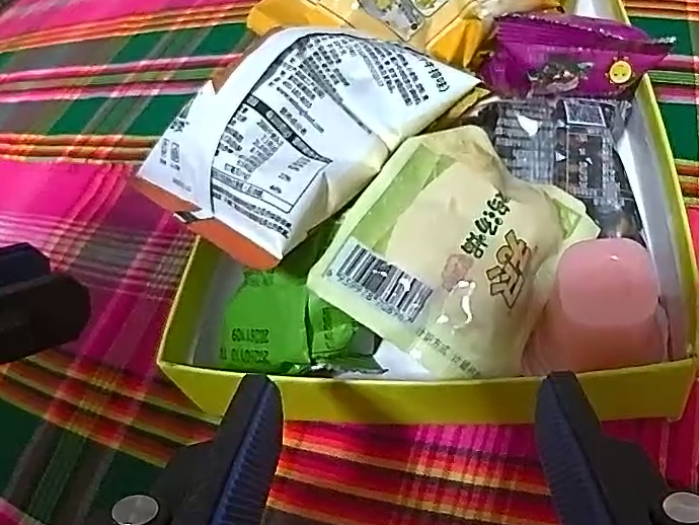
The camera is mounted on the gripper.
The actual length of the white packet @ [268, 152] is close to 0.082 meters.
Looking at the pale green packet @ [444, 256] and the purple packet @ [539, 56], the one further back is the purple packet.
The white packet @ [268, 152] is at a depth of 0.169 meters.
